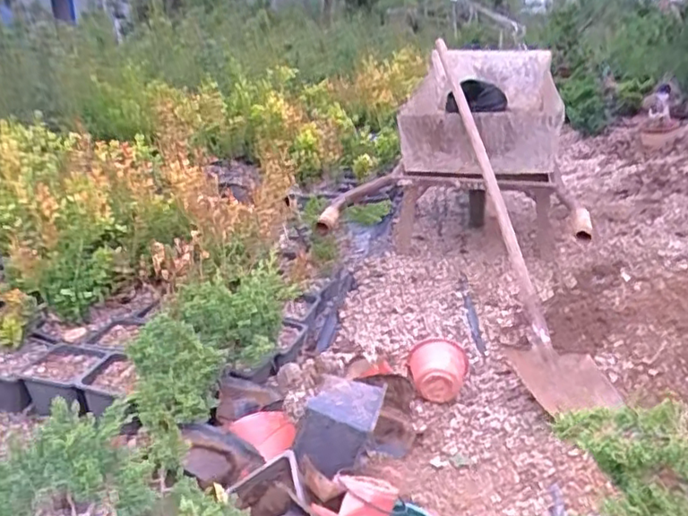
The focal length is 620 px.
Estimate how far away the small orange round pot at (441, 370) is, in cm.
138.8
